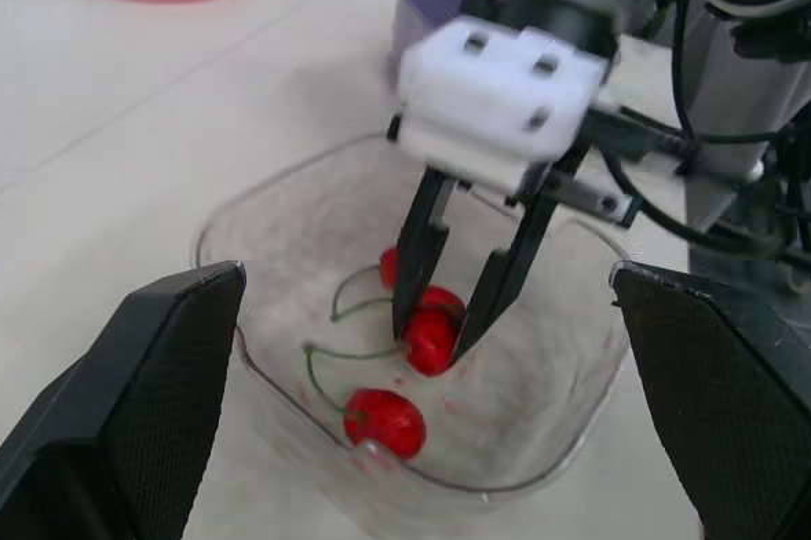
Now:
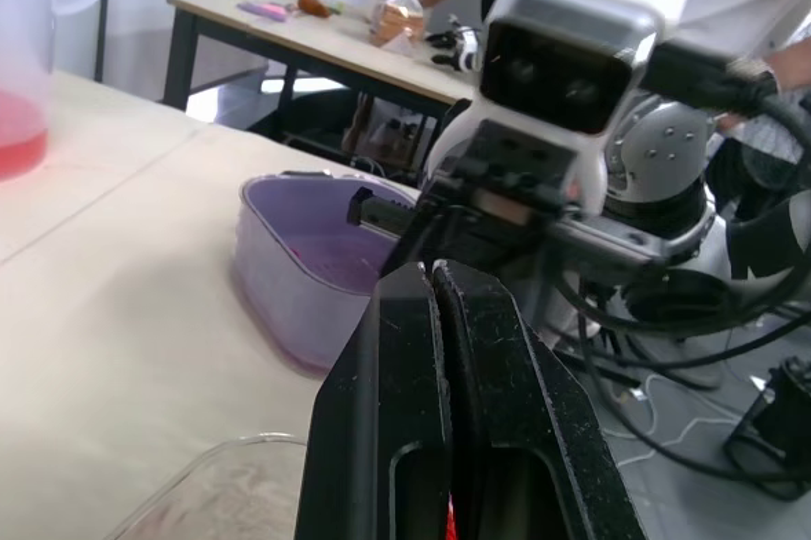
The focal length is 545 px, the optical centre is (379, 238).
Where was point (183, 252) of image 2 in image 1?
[350, 55]
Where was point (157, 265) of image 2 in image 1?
[329, 62]
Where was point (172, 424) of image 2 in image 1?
[340, 164]
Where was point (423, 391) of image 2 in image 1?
on the gripper
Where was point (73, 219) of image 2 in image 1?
[263, 27]
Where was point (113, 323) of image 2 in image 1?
[295, 97]
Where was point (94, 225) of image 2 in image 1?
[279, 32]
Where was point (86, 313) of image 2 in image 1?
[275, 90]
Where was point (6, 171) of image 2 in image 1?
out of view
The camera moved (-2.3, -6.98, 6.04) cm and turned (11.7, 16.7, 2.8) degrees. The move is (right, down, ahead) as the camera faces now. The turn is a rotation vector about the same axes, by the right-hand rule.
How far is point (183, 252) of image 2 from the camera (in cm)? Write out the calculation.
Match in image 1: (350, 55)
Lens distortion: small
Corrected for the turn = (350, 55) rotated by (-11.7, -16.7, -2.8) degrees = (182, 171)
Parallax in y = 171 - 252 = -81 px
Pixels from centre = 171 - 238 = -67 px
Depth = (focal length * move down - pixels from centre * move ahead) / parallax = (545 * (-6.98) - (-67) * 6.04) / (-81) = (-3804.1 - (-404.68)) / (-81) = -3399.42 / (-81) = 42.0 cm
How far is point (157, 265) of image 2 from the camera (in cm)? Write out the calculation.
Match in image 1: (329, 62)
Lens distortion: small
Corrected for the turn = (329, 62) rotated by (-11.7, -16.7, -2.8) degrees = (159, 178)
Parallax in y = 178 - 265 = -87 px
Pixels from centre = 178 - 238 = -60 px
Depth = (focal length * move down - pixels from centre * move ahead) / parallax = (545 * (-6.98) - (-60) * 6.04) / (-87) = (-3804.1 - (-362.4)) / (-87) = -3441.7 / (-87) = 39.6 cm
